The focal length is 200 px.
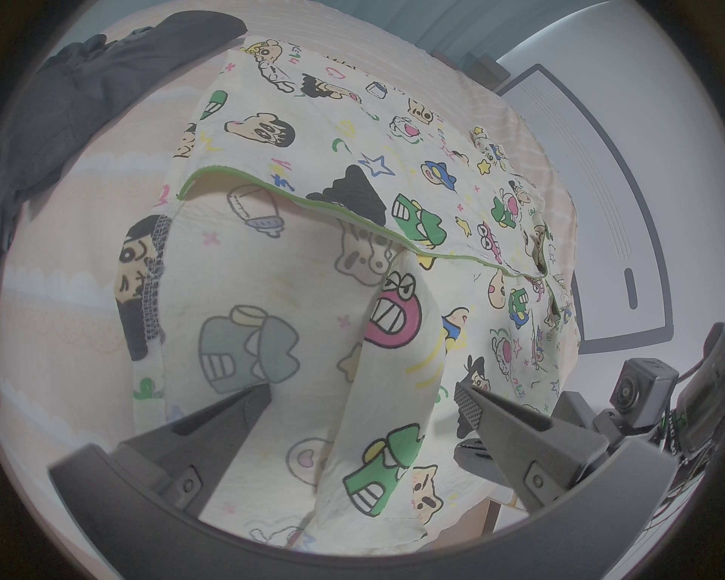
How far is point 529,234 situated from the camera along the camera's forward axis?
26.2 centimetres

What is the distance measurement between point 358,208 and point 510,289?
0.674 ft

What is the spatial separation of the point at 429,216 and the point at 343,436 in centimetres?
15.6

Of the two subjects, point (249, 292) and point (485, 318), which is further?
point (485, 318)

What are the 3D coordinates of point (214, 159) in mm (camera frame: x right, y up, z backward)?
(-67, 59, -65)

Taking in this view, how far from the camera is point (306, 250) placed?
9.9 centimetres

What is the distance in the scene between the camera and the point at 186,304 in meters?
0.065

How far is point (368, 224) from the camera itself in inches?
4.02

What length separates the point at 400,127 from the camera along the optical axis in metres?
0.166

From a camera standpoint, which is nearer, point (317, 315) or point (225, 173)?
point (225, 173)

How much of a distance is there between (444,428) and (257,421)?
0.398 feet

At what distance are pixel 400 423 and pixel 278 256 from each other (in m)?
0.099

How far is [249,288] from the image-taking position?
0.082 metres

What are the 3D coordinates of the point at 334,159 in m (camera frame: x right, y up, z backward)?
(-0.016, 0.078, -0.104)

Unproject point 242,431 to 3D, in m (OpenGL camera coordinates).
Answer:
(-0.048, -0.056, -0.060)

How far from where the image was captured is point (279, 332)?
0.087 m

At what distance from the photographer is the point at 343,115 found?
0.131 metres

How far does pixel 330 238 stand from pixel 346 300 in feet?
0.120

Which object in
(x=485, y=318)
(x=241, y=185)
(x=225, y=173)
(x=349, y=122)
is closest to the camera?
(x=225, y=173)

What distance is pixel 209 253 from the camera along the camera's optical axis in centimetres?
6.9

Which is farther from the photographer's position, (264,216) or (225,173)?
(264,216)

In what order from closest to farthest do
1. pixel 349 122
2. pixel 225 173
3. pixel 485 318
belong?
pixel 225 173 → pixel 349 122 → pixel 485 318
